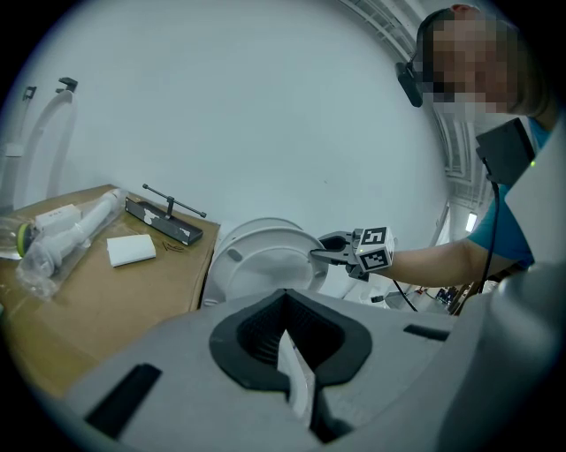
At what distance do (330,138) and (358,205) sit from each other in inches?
17.13

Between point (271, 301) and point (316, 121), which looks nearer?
point (271, 301)

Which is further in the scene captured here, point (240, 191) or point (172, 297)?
point (240, 191)

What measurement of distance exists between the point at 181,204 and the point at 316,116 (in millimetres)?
696

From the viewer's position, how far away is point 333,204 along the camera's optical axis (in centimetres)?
71.0

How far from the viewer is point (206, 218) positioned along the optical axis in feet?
1.754

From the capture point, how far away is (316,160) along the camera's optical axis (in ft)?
1.989

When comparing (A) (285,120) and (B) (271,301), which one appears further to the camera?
(A) (285,120)

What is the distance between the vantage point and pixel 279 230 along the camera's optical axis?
0.314 m

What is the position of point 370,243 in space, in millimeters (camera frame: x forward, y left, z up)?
(247, -181, -40)

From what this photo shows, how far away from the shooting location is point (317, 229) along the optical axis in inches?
28.63

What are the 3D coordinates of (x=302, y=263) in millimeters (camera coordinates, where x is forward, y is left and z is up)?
(371, -52, -114)

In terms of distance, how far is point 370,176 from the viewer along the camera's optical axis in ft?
2.409

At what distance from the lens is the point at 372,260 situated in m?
0.244

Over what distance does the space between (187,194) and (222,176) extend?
171mm

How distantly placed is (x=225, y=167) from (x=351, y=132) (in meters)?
0.689

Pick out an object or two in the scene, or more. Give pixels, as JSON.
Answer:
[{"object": "raised seat", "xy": [265, 260]}]

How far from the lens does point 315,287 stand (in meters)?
0.424
